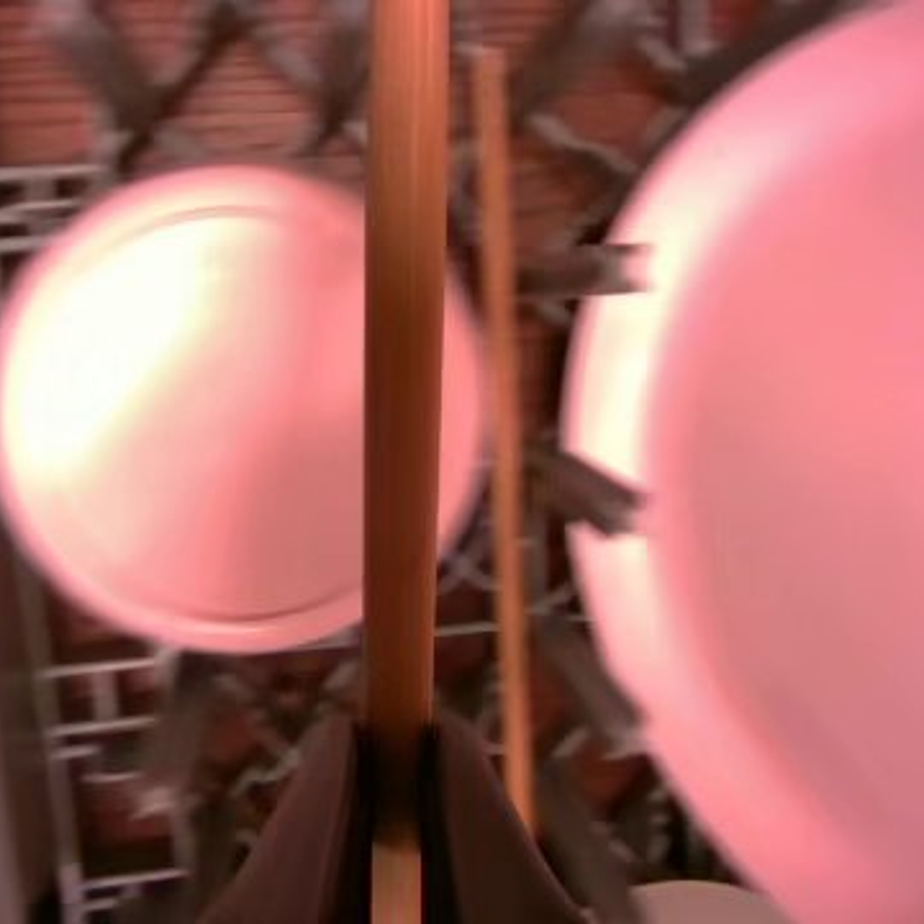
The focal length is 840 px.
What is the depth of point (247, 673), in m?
0.259
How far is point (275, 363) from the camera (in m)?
0.163
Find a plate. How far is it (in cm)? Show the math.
Position in the image: (170, 381)
Opposite edges: (170, 175), (170, 642)
Size in the image = 642 - 175 = 467 px
Physical size ≈ 9.2 cm
Depth = focal length · physical size / size in the image = 840 · 9.2 / 467 = 16.5 cm
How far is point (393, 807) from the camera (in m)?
0.086
